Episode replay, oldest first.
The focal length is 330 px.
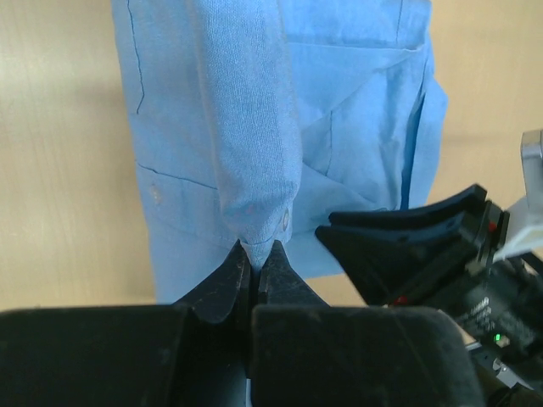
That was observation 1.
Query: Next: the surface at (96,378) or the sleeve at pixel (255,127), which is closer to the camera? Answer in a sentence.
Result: Between the surface at (96,378) and the sleeve at pixel (255,127), the one closer to the camera is the surface at (96,378).
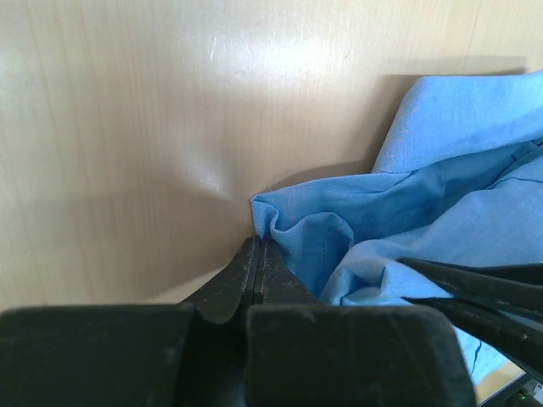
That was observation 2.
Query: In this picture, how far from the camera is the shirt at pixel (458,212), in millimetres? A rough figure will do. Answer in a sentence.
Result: The distance from the camera to the shirt at pixel (458,212) comes out to 146mm.
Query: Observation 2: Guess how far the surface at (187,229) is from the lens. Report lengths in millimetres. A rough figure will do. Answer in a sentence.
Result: The range from the camera to the surface at (187,229) is 131mm.
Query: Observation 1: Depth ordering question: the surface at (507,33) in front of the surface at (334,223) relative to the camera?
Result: no
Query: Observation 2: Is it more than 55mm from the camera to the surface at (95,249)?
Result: yes
